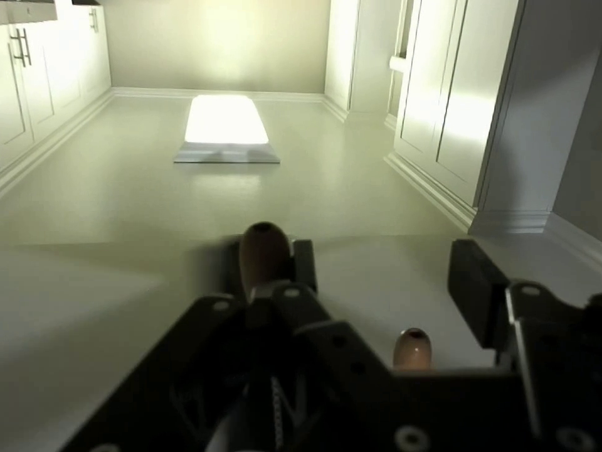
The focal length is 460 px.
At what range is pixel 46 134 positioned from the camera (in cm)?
224.9

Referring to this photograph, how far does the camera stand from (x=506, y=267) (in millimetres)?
1468

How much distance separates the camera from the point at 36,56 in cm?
217.1

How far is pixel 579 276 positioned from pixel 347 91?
2258 millimetres

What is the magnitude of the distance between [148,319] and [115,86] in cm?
310.7

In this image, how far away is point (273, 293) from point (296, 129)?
297.7 centimetres

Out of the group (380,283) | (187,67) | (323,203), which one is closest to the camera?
(380,283)

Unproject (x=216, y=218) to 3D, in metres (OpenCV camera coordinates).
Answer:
(-0.310, -0.029, 1.681)

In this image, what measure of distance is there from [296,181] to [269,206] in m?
0.337

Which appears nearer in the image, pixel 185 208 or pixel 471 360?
pixel 471 360

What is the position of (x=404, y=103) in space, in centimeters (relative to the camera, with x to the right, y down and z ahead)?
(53.4, -63.2, 236.8)

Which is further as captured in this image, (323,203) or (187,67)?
(187,67)

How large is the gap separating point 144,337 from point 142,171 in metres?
1.221

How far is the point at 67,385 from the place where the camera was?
88.6 centimetres

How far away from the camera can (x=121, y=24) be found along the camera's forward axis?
3522 millimetres

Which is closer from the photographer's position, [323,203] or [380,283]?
[380,283]

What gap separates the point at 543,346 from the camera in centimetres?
9.5

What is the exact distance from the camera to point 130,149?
7.785 ft

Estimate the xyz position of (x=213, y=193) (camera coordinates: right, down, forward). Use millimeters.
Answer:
(-361, -136, 1902)

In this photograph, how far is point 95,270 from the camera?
128.1cm

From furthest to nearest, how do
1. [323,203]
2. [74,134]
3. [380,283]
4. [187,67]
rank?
1. [187,67]
2. [74,134]
3. [323,203]
4. [380,283]

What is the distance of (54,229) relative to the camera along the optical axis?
1.511 meters

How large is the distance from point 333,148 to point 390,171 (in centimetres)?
46.0
